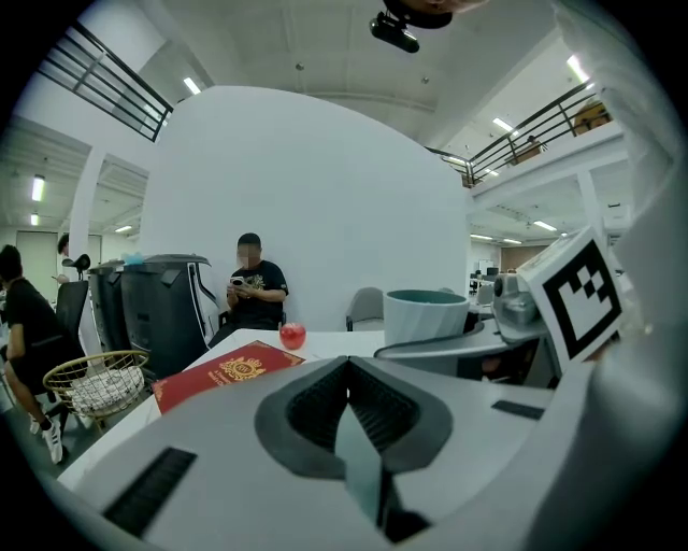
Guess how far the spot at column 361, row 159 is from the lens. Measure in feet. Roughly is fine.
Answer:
About 4 feet
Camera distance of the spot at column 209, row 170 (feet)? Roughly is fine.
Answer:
About 4 feet
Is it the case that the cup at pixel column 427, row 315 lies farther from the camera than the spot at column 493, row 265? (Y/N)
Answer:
N
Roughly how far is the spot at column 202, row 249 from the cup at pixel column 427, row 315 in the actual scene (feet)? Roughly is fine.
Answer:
About 6 feet
